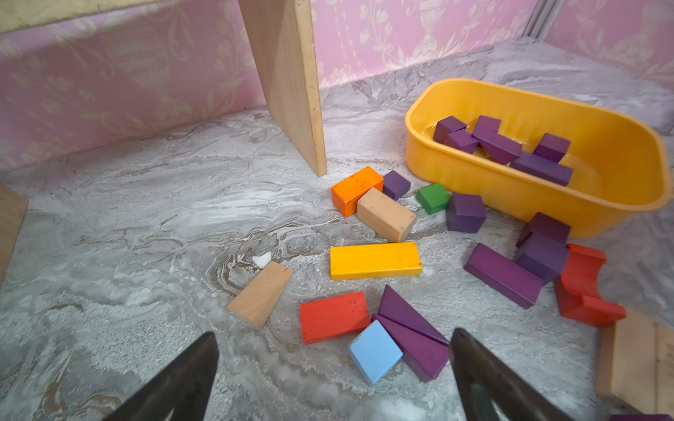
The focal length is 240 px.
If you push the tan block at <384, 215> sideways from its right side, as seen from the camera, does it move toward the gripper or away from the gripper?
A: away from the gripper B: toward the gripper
B

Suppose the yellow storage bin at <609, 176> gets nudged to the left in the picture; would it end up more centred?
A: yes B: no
A

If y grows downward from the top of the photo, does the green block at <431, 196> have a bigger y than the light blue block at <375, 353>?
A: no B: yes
A

